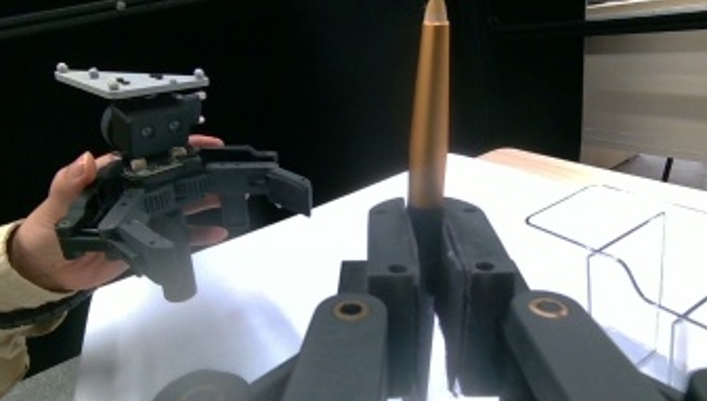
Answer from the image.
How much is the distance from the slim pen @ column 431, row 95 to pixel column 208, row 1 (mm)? About 1207 millimetres.
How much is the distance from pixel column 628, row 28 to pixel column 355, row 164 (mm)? About 803 millimetres.
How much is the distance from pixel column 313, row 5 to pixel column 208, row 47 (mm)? About 311 millimetres.
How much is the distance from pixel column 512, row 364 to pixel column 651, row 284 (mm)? About 218 millimetres.
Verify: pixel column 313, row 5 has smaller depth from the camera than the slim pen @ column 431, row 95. No.
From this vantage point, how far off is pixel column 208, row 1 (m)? 1.142 metres.
